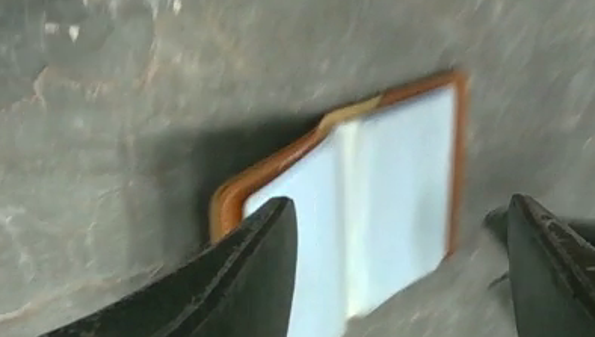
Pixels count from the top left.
For the point at (x=419, y=177) versus the point at (x=316, y=130), the deeper object is the point at (x=419, y=177).
The estimated depth of the point at (x=8, y=200) from the camera is 19.2 centimeters.
From the point at (x=278, y=331) to the point at (x=419, y=177) it is 18.4 centimeters.
Of the point at (x=554, y=27) and the point at (x=144, y=200), the lower depth value goes to the point at (x=144, y=200).
Of the point at (x=585, y=289) and the point at (x=278, y=331), the one with the larger depth is the point at (x=278, y=331).
Going straight from the point at (x=554, y=27) to the point at (x=585, y=289) covers 30.6 centimeters.
